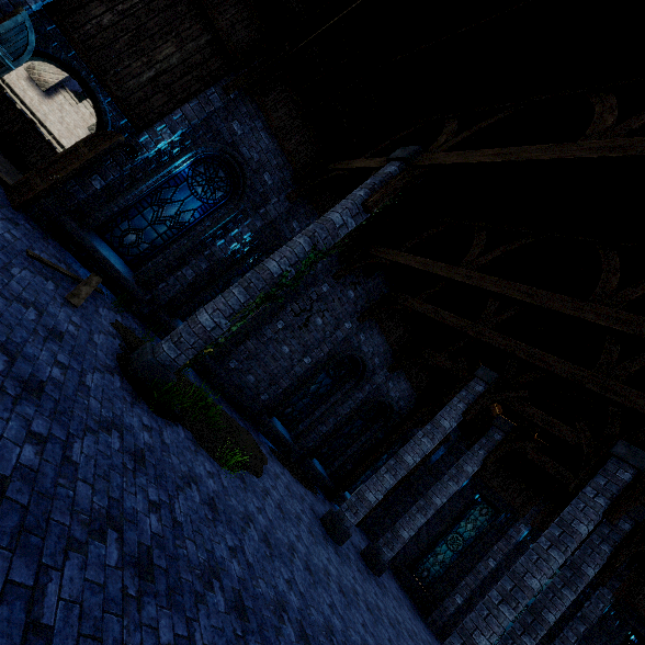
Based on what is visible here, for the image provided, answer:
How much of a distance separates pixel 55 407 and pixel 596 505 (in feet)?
35.1

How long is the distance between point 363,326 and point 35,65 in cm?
2571

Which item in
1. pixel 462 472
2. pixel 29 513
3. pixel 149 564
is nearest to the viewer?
pixel 29 513

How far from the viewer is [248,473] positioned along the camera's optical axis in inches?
314

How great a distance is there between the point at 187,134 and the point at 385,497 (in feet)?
54.9

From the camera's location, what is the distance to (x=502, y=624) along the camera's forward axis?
25.1 ft

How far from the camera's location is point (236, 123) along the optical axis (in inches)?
347

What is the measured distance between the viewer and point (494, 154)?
566 cm

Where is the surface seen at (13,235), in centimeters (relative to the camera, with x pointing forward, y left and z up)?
(597, 544, 154)

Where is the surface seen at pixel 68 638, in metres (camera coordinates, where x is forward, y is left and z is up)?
(2.20, 1.60, -1.99)

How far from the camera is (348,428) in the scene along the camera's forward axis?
15.3 metres

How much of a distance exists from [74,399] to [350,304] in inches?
373

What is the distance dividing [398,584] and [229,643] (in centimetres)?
1495

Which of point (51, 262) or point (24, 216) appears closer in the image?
point (51, 262)

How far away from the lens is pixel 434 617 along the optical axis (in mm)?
14332

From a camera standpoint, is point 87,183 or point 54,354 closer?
point 54,354

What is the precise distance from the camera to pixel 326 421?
13.9 meters

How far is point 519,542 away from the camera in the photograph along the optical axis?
49.2 ft

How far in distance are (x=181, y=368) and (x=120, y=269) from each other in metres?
3.79

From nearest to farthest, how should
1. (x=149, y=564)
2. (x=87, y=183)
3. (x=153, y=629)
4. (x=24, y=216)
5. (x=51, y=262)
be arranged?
(x=153, y=629), (x=149, y=564), (x=51, y=262), (x=24, y=216), (x=87, y=183)

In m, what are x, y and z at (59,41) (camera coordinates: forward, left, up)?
(6.86, 5.34, 5.72)

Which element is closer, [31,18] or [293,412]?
[31,18]

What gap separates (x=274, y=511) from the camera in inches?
301
